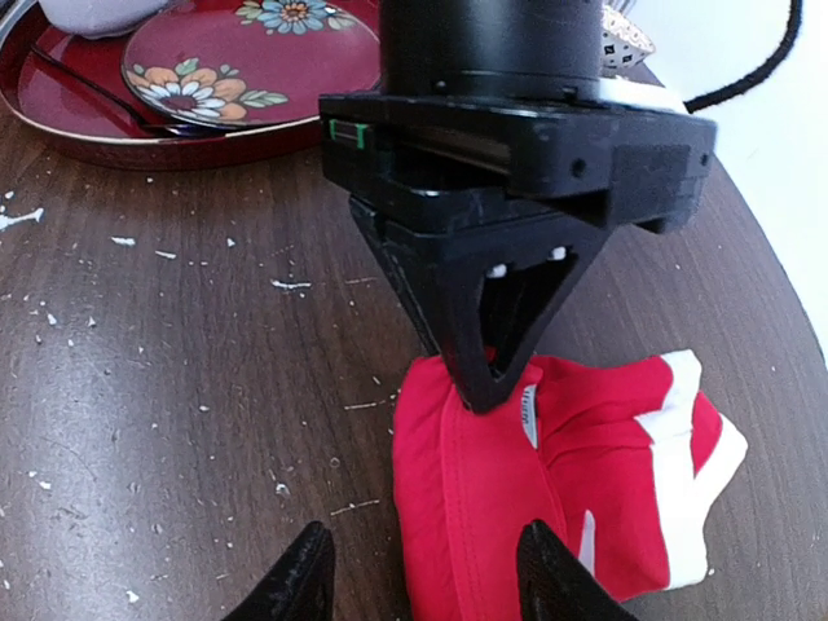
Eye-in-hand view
Query: gripper pushed 0.02 meters where it points... still short of the red cloth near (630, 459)? (Y/N)
Result: Y
Query: How far do I need to slide sideways to line up with the red cloth in m? Number only. Positive means right.
Result: +0.076
